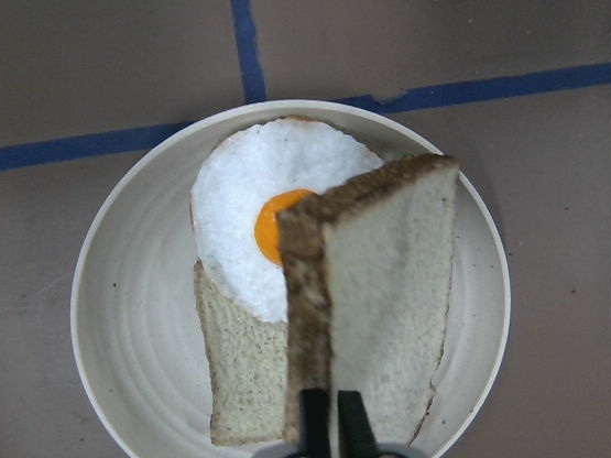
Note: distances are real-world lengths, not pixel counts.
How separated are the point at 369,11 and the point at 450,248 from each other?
0.371 feet

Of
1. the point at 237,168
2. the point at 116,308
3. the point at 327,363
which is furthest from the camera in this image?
the point at 116,308

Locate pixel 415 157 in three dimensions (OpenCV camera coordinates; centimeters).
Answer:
(4.3, -2.8, 20.1)

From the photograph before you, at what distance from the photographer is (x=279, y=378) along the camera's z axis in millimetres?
243

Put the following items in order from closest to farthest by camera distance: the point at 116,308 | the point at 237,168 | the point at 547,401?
the point at 237,168 < the point at 116,308 < the point at 547,401

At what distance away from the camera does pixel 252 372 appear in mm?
242

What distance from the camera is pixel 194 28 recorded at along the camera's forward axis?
0.228m

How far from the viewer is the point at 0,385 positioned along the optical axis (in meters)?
0.250

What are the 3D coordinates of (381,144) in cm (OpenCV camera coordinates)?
(3.4, -3.8, 23.0)

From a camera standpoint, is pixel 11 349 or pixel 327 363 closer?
pixel 327 363

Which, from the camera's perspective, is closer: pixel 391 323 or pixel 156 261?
pixel 391 323

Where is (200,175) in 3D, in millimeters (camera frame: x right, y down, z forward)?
(-45, -23, 218)

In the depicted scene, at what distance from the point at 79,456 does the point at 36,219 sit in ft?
0.413

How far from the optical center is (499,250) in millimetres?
233

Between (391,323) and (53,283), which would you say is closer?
(391,323)

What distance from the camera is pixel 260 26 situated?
0.758ft

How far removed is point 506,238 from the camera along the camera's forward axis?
264 millimetres

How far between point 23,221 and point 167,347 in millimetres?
90

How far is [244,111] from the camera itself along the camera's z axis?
0.684ft

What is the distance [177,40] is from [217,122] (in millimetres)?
50

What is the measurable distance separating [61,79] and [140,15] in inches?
1.78

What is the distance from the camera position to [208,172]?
0.217 metres

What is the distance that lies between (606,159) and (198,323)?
0.717 ft
